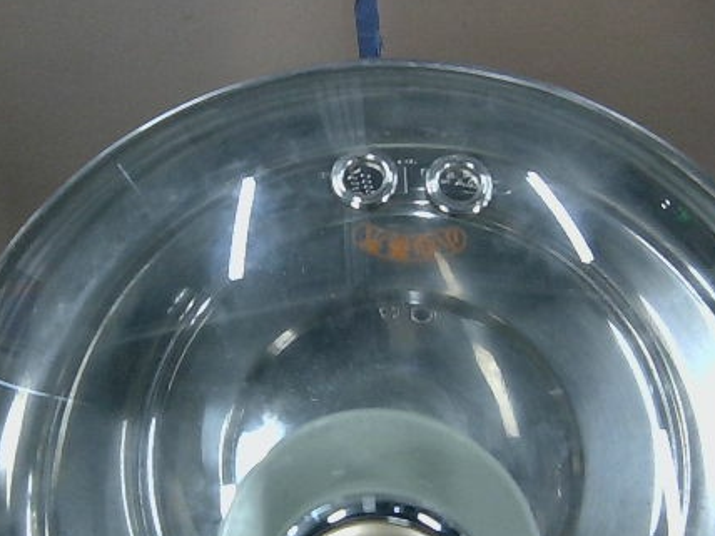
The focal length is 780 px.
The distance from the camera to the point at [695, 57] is 33.7 cm.
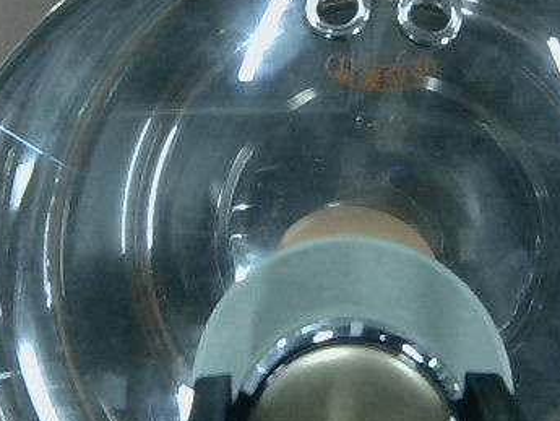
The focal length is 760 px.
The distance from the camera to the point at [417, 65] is 24.0 cm.
